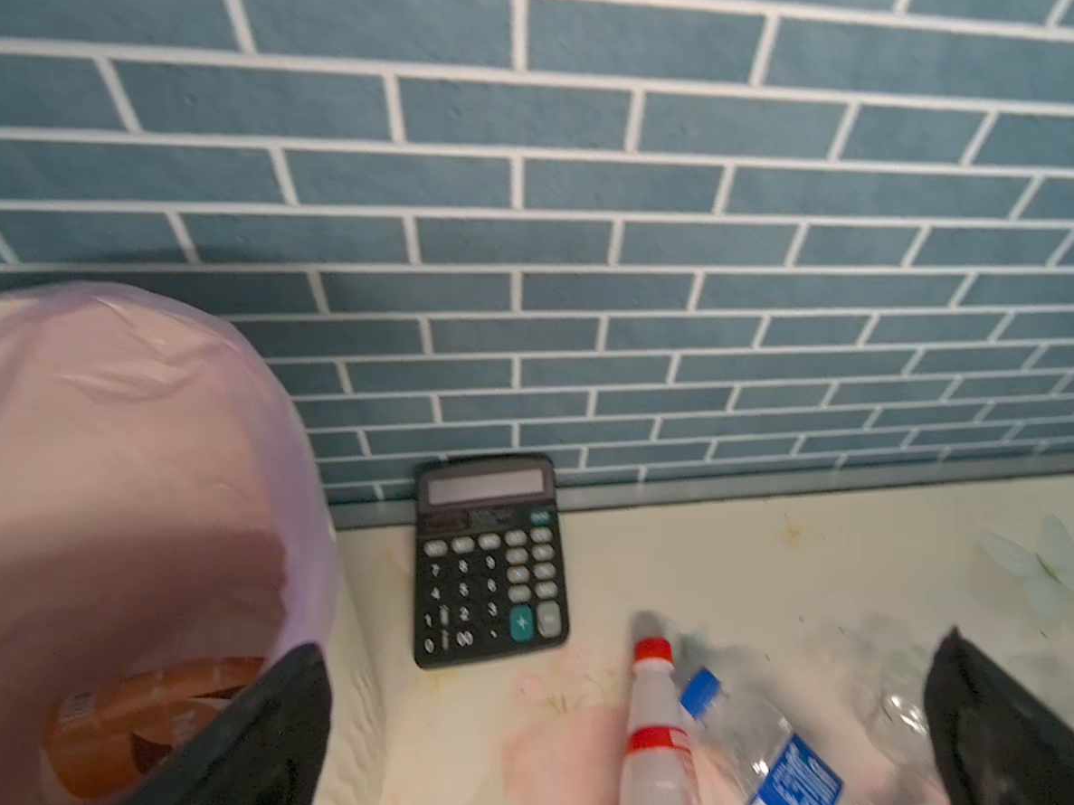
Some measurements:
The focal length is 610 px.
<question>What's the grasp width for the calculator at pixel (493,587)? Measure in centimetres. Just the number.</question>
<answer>11.8</answer>
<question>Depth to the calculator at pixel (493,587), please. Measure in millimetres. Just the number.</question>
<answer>492</answer>
